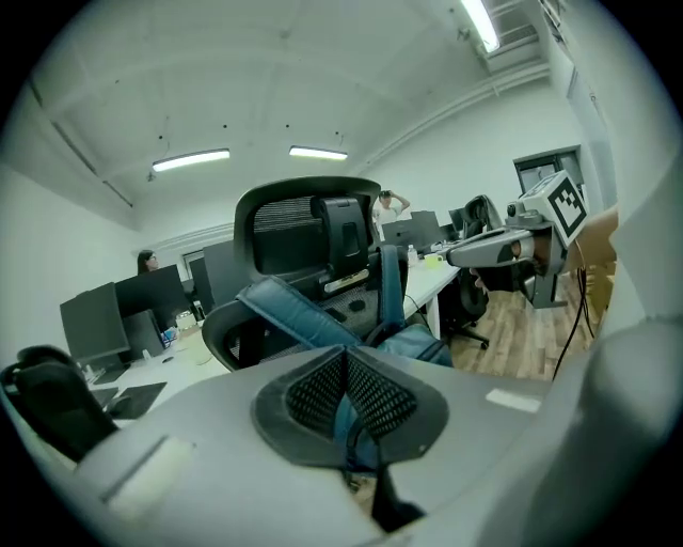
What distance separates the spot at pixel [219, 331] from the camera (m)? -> 0.210 m.
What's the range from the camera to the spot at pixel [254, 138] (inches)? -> 80.3 in.
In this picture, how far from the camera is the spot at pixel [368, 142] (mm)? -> 2917 mm.
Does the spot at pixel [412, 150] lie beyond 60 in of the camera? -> Yes.
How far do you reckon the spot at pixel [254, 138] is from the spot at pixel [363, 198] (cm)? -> 309.9 cm.
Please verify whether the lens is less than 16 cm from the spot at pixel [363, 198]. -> No.
